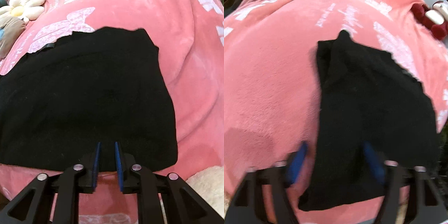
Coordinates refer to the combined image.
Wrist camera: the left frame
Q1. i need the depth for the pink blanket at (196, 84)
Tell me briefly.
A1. 0.178 m, roughly.

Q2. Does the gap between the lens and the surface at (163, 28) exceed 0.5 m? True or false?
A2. false

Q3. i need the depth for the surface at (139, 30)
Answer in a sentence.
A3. It's about 0.213 m away.

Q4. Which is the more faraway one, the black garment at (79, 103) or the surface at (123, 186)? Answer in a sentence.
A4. The black garment at (79, 103) is farther.

